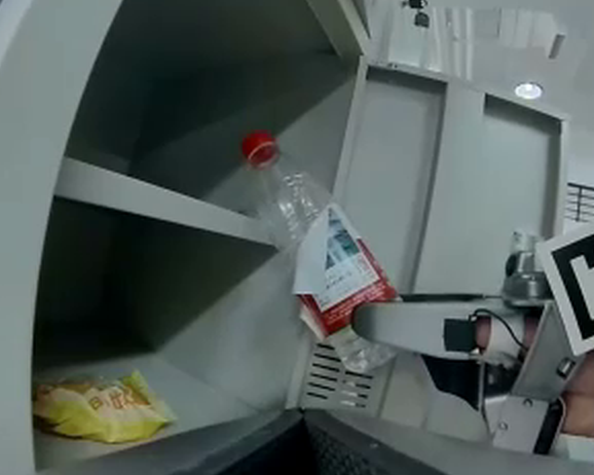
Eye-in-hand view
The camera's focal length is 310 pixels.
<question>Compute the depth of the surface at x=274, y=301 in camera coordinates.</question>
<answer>35.0 centimetres</answer>
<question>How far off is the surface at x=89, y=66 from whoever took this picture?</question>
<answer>9.5 centimetres</answer>
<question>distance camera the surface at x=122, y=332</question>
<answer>46.5 centimetres</answer>
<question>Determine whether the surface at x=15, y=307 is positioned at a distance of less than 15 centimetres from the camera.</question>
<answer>Yes</answer>
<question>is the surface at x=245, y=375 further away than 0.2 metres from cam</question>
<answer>Yes</answer>
